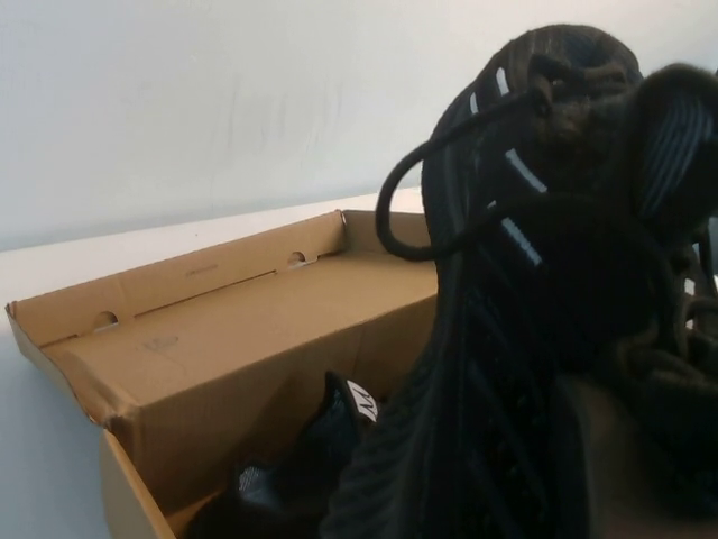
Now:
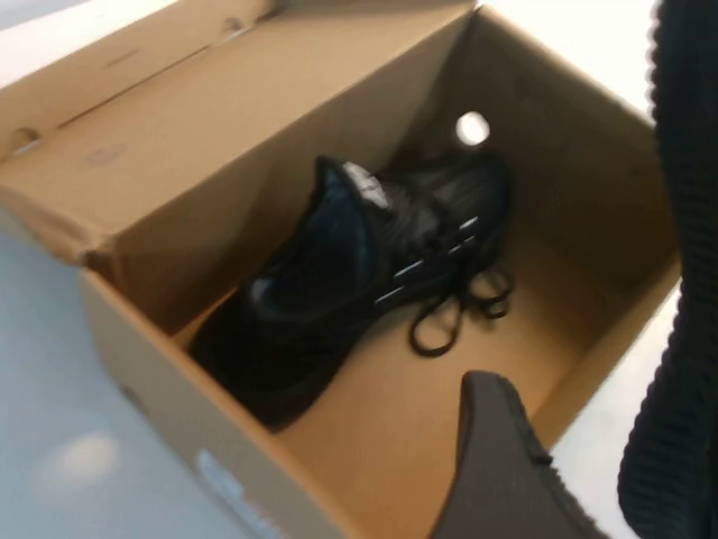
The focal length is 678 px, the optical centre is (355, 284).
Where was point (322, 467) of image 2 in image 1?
out of view
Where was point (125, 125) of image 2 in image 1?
[185, 322]
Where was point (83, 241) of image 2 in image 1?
[113, 408]
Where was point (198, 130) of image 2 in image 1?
[237, 335]
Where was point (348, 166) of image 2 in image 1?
[348, 384]
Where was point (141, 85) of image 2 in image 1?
[211, 293]
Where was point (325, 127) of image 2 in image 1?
[343, 349]
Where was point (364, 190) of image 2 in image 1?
[358, 406]
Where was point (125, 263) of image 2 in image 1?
[143, 433]
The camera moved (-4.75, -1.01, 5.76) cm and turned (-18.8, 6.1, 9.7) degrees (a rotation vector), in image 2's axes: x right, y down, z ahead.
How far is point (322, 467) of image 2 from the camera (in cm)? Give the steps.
Same point in image 1: out of view, so can't triangulate
Depth by eye ≈ 40.8 cm
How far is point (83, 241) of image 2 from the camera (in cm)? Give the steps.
Same point in image 1: (113, 408)
Lens distortion: small
With the camera's turn undone = (113, 408) rotated by (18.8, -6.1, -9.7) degrees = (39, 231)
Shift in x = 39 - 83 = -44 px
Pixels from centre = 39 - 355 = -316 px
Depth = (focal length · move right - pixels from centre · move ahead) / shift = (678 · (-4.75) - (-316) · 5.76) / (-44) = (-3220.5 - (-1820.16)) / (-44) = -1400.34 / (-44) = 31.8 cm
